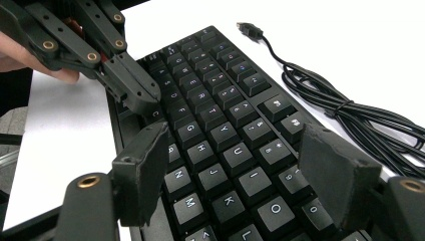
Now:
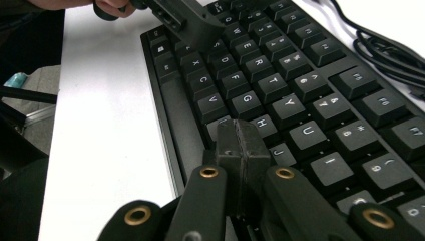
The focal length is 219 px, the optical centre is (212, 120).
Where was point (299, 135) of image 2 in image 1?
[231, 155]
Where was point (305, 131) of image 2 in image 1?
[235, 151]
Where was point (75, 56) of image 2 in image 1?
[42, 98]
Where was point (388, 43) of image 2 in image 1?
[306, 74]
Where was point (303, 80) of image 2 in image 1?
[236, 109]
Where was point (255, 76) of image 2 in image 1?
[198, 108]
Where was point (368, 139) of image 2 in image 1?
[283, 153]
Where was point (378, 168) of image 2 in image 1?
[290, 176]
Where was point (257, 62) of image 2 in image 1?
[200, 96]
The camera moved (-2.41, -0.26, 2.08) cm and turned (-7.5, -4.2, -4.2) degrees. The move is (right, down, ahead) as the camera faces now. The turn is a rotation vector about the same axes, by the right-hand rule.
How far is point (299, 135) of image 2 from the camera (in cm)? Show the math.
In image 1: (231, 155)
Lens distortion: small
Corrected for the turn = (231, 155) rotated by (7.5, 4.2, 4.2) degrees = (245, 128)
Shift in x = 245 - 299 = -54 px
Pixels from centre = 245 - 212 = 33 px
Depth = (focal length * move right - pixels from centre * move ahead) / shift = (219 * (-2.41) - 33 * 2.08) / (-54) = (-527.79 - 68.64) / (-54) = -596.43 / (-54) = 11.0 cm
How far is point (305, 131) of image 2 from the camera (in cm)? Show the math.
In image 1: (235, 151)
Lens distortion: small
Corrected for the turn = (235, 151) rotated by (7.5, 4.2, 4.2) degrees = (250, 124)
Shift in x = 250 - 305 = -55 px
Pixels from centre = 250 - 212 = 38 px
Depth = (focal length * move right - pixels from centre * move ahead) / shift = (219 * (-2.41) - 38 * 2.08) / (-55) = (-527.79 - 79.04) / (-55) = -606.83 / (-55) = 11.0 cm
